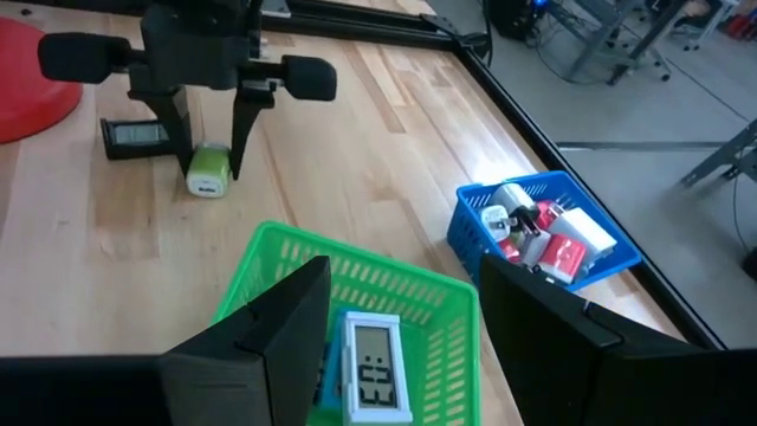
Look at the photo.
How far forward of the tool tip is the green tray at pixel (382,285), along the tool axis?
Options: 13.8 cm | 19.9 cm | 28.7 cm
13.8 cm

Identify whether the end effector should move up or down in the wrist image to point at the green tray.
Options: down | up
down

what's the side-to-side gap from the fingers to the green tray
left by 0.7 cm

